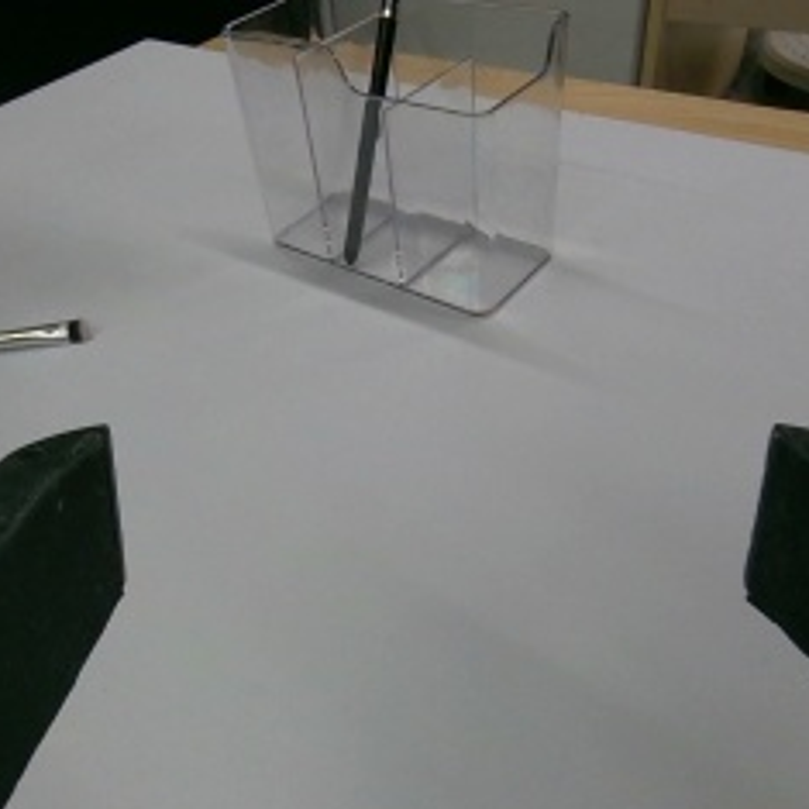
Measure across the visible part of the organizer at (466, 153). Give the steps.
Physical span ≈ 13.1 cm
Edges: (252, 143), (554, 163)
Span in the image = √((554 − 252)² + (163 − 143)²) = 303 px
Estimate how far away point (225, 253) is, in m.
0.371
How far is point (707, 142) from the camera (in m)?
0.396
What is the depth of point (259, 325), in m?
0.324
